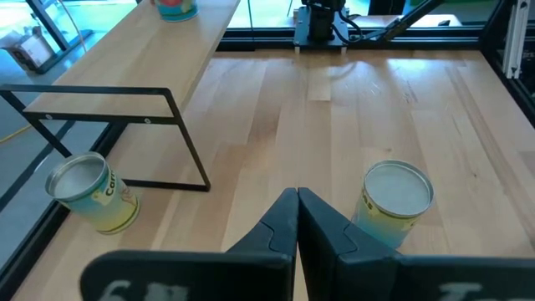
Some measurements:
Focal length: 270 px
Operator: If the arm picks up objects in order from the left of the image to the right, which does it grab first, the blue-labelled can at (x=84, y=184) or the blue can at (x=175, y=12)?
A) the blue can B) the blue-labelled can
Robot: B) the blue-labelled can
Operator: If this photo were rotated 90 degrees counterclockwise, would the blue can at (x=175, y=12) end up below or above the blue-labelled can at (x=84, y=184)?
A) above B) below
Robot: A) above
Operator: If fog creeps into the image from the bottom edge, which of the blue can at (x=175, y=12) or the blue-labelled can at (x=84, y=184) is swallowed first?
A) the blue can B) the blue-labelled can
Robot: B) the blue-labelled can
